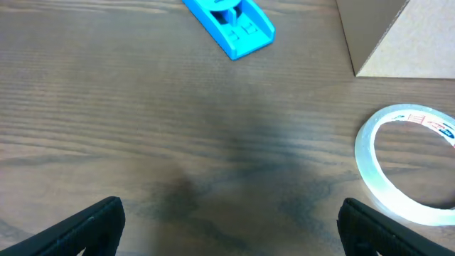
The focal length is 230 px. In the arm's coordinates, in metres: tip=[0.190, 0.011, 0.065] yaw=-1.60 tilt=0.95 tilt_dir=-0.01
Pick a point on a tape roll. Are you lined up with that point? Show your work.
Tape roll: at (419, 213)
Going straight down, the gripper lands at: (230, 227)
Error right in the picture ≈ 0.129 m
Error up in the picture ≈ 0.008 m
Picture right, in the arm's axes = (cos(yaw), sin(yaw)) = (cos(-1.60), sin(-1.60)) = (-0.029, -1.000)
Picture up, in the arm's axes = (-sin(yaw), cos(yaw)) = (1.000, -0.029)
Move = error right * picture right + error up * picture up = 0.129 * (-0.029, -1.000) + 0.008 * (1.000, -0.029) = (0.004, -0.129) m
Target = tip + move = (0.190, 0.011) + (0.004, -0.129) = (0.194, -0.118) m
Length of the move = sqrt(0.004^2 + (-0.129)^2) = 0.129 m
Lined up (within 0.02 m)? 0.129 >= 0.02, so no
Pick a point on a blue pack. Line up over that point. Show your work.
Blue pack: at (236, 22)
Going straight down, the gripper lands at: (230, 227)
Error right in the picture ≈ 0.005 m
Error up in the picture ≈ 0.196 m
Picture right, in the arm's axes = (cos(yaw), sin(yaw)) = (cos(-1.60), sin(-1.60)) = (-0.029, -1.000)
Picture up, in the arm's axes = (-sin(yaw), cos(yaw)) = (1.000, -0.029)
Move = error right * picture right + error up * picture up = 0.005 * (-0.029, -1.000) + 0.196 * (1.000, -0.029) = (0.196, -0.011) m
Target = tip + move = (0.190, 0.011) + (0.196, -0.011) = (0.386, 0.000) m
Length of the move = sqrt(0.196^2 + (-0.011)^2) = 0.196 m
Lined up before moving (within 0.02 m)? 0.196 >= 0.02, so no
